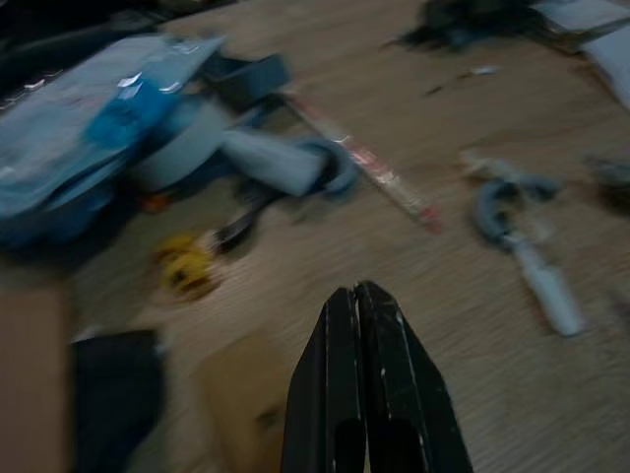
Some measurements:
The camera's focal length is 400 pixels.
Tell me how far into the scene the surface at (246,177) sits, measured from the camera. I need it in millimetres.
290 millimetres
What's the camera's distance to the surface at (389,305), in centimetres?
9.4 centimetres
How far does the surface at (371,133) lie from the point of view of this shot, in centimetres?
32.7 centimetres
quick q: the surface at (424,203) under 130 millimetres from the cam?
no
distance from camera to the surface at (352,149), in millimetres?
315 millimetres
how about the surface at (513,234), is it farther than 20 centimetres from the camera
yes
